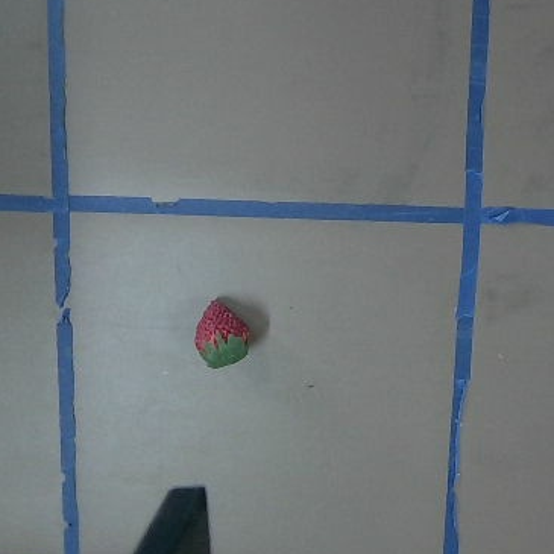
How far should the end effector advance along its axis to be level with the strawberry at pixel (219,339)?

Moving straight along its axis, the tool tip reaches the level of the strawberry at pixel (219,339) after 23.6 centimeters.

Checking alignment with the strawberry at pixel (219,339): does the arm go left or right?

In the photo, the strawberry at pixel (219,339) is found to the left of the gripper.

